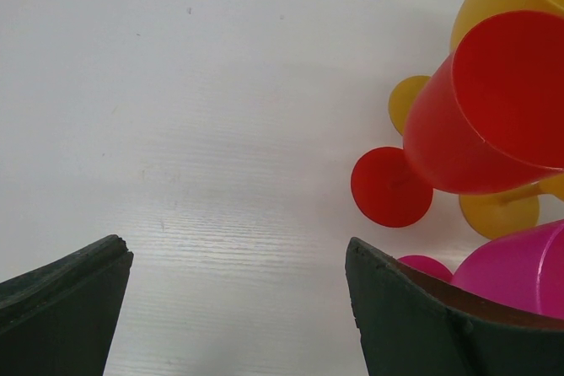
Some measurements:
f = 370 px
Tell me the along-axis distance from the gripper's tips to the red cup at (x=503, y=121).
1: 5.9 centimetres
2: 8.7 centimetres
Answer: 2
Should the hand be moved left or right to match up with the red cup at (x=503, y=121)?
1: left
2: right
Answer: 2
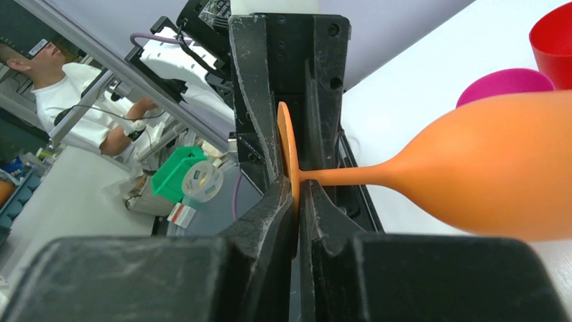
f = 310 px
Tell me the along-axis distance from the gripper's tips to the red cup at (x=570, y=34).
1: 30.5 centimetres
2: 21.6 centimetres
3: 15.3 centimetres
4: 43.1 centimetres
Answer: 2
Should the hand be moved left or right to match up with the red cup at (x=570, y=34)?
1: left
2: right
Answer: 2
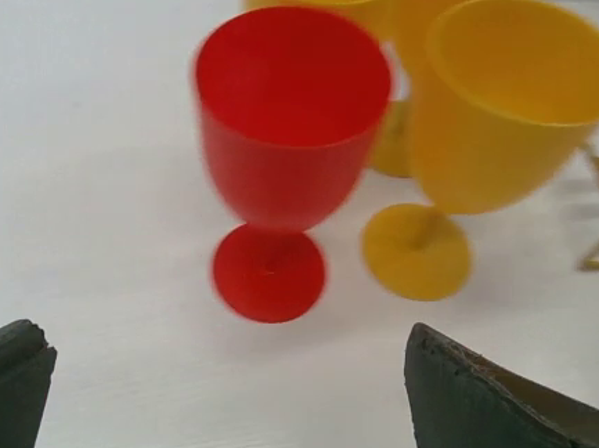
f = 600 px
Tell me the along-axis distance from the gripper's tips to the red cup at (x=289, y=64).
1: 16.6 centimetres
2: 8.6 centimetres
3: 4.5 centimetres
Answer: 1
Should the hand be moved left or right to match up with the red cup?
1: right
2: left
Answer: 1
